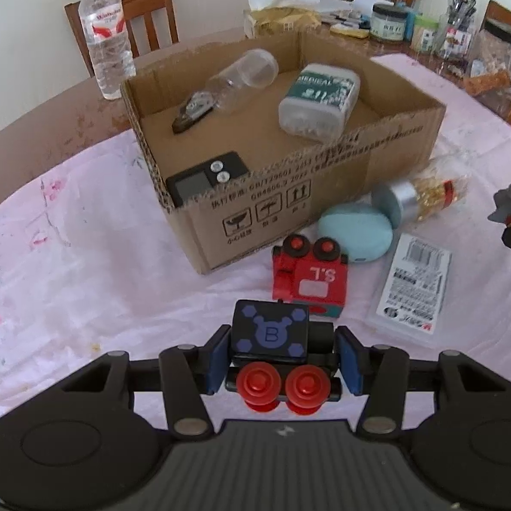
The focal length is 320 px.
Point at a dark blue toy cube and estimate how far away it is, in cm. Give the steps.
Position in the image: (268, 331)
Edge pixels: (232, 328), (307, 335)
Apparent size = √((307 − 232)² + (335 − 328)²) = 75 px
Real size ≈ 3.3 cm
Distance = focal length × real size ÷ apparent size = 320 × 3.3 ÷ 75 = 14.1 cm
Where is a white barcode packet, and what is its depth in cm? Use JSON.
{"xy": [409, 306], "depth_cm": 21.1}
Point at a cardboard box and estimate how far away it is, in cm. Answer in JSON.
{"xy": [390, 135], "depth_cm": 22.5}
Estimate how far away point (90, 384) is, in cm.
7.7
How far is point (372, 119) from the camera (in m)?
0.321
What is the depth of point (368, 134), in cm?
21.1
